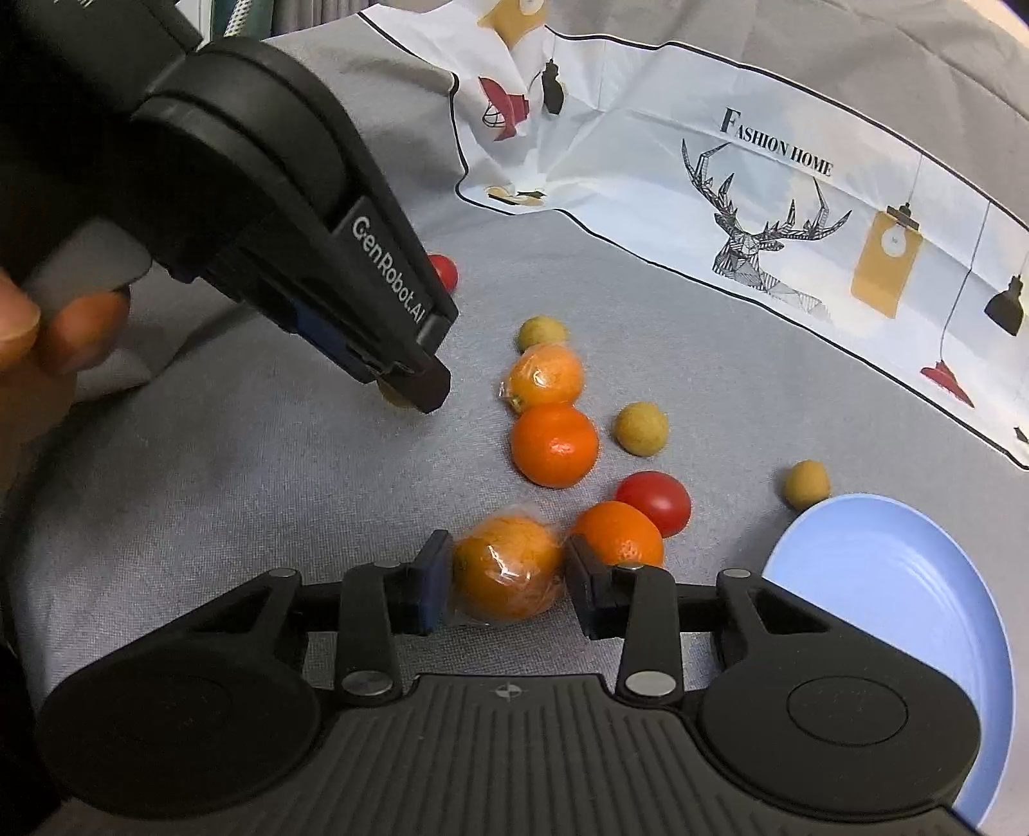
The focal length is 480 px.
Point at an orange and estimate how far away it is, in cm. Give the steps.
Position in the image: (555, 445)
Edges: (510, 445), (599, 445)
Size in the image = 599 − 510 = 89 px
Physical size ≈ 3.8 cm
Distance from the camera = focal length × physical size ÷ size in the image = 480 × 3.8 ÷ 89 = 20.5 cm
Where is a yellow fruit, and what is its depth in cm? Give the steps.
Position in the image: (641, 427)
Edges: (638, 455), (645, 402)
Size in the image = √((645 − 638)² + (455 − 402)²) = 53 px
Physical size ≈ 2.6 cm
Distance from the camera = focal length × physical size ÷ size in the image = 480 × 2.6 ÷ 53 = 23.5 cm
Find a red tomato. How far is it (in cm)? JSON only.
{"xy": [659, 494], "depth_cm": 19.3}
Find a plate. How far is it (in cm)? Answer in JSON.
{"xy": [866, 558], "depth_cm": 19.2}
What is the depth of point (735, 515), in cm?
21.6
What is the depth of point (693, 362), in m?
0.29
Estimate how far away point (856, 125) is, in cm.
31.1
